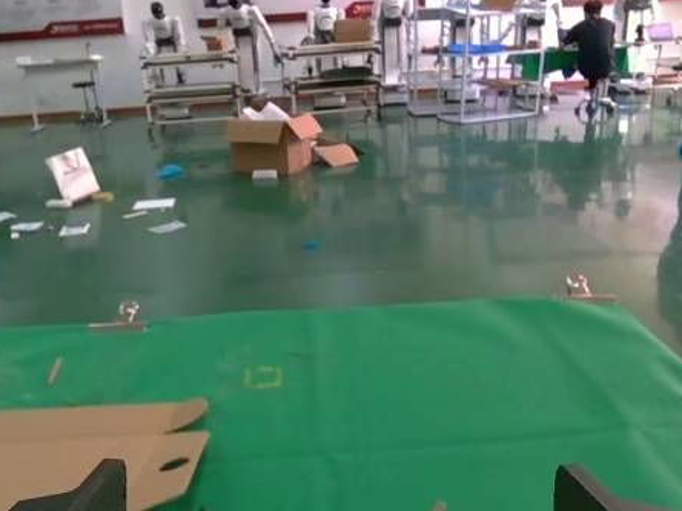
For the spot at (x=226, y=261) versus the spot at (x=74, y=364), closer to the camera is the spot at (x=74, y=364).
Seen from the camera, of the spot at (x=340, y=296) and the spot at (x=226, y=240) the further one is the spot at (x=226, y=240).
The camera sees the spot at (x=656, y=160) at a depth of 4.85 m.
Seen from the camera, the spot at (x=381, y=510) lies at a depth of 0.47 m.
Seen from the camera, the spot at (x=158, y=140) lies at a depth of 5.92 m.
